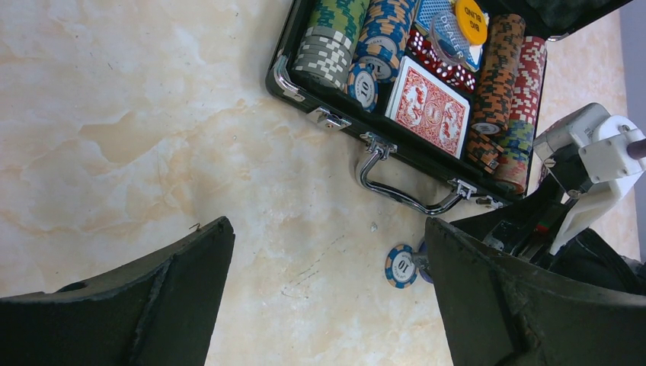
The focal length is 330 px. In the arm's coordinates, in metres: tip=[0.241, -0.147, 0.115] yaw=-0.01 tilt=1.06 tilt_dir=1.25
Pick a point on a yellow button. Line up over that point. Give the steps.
Yellow button: at (469, 15)
Where the gripper would land: (259, 223)
Offset right in the picture ≈ 0.189 m
Offset up in the picture ≈ 0.200 m
Picture right, in the arm's axes = (cos(yaw), sin(yaw)) = (cos(-0.01), sin(-0.01)) = (1.000, -0.010)
Picture up, in the arm's axes = (-sin(yaw), cos(yaw)) = (0.010, 1.000)
Move = offset right × picture right + offset up × picture up = 0.189 × (1.000, -0.010) + 0.200 × (0.010, 1.000) = (0.191, 0.198) m
Goal = tip + move = (0.241, -0.147) + (0.191, 0.198) = (0.432, 0.051) m
Distance to move = √(0.191² + 0.198²) = 0.275 m
Lined up before the move (within 0.02 m)? 0.275 ≥ 0.02, so no
